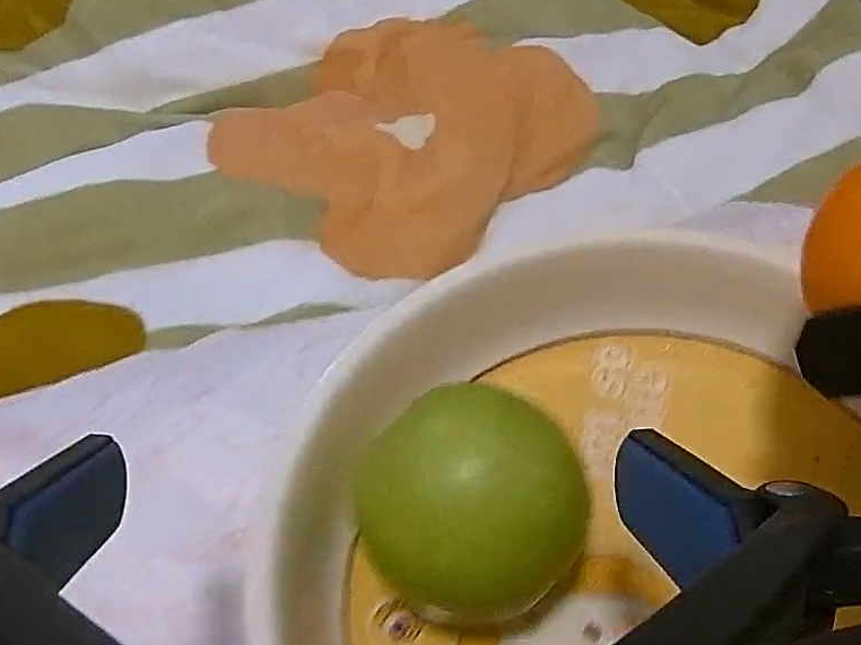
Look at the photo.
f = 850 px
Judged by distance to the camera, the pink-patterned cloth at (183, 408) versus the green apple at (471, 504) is farther.
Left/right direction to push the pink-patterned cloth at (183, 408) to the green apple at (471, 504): right.
